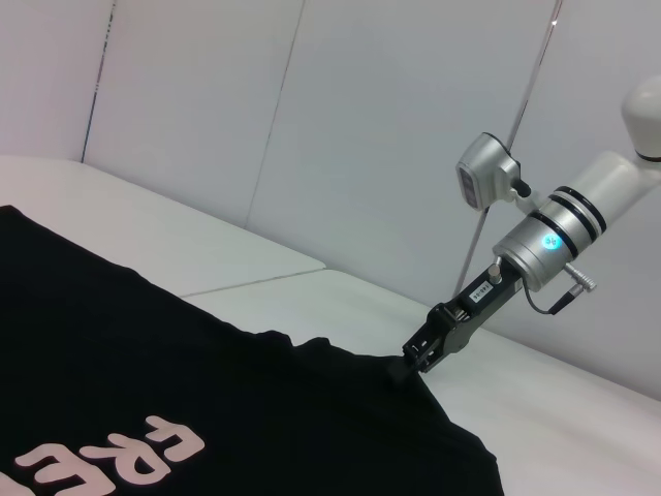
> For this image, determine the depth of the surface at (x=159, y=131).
112.5 cm
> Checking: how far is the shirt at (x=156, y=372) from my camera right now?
48.7 cm
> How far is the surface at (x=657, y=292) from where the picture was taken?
81.8 cm
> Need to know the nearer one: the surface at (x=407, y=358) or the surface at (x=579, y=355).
the surface at (x=407, y=358)
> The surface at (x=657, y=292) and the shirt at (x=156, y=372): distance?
65.0 cm
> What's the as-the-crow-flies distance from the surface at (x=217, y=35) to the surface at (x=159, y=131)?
19.9 cm
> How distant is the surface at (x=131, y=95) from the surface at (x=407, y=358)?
79.3 cm
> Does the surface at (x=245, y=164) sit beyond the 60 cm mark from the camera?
yes
